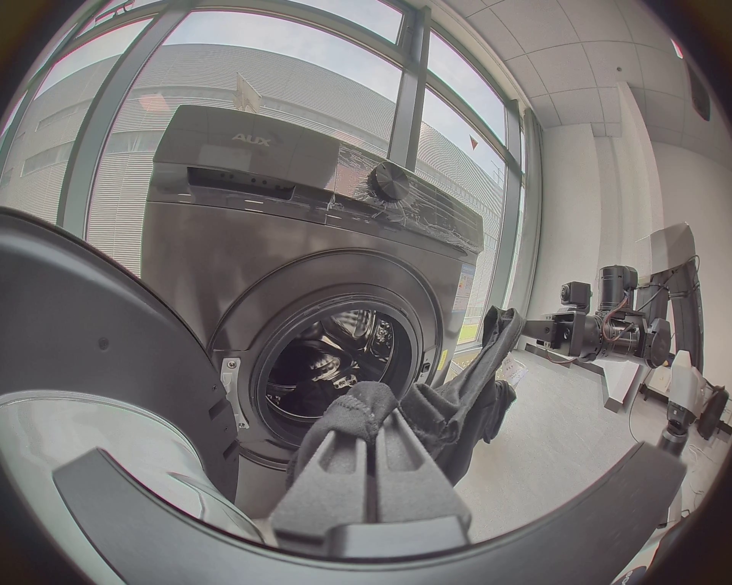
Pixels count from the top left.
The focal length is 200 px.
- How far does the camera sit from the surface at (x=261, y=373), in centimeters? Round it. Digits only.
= 24
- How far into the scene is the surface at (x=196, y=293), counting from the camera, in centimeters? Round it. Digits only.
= 18
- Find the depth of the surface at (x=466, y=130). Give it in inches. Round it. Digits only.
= 45
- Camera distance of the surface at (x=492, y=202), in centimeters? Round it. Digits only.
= 149
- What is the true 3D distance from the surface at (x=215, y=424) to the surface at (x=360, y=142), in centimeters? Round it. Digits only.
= 117
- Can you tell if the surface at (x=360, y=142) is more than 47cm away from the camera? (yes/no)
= Yes
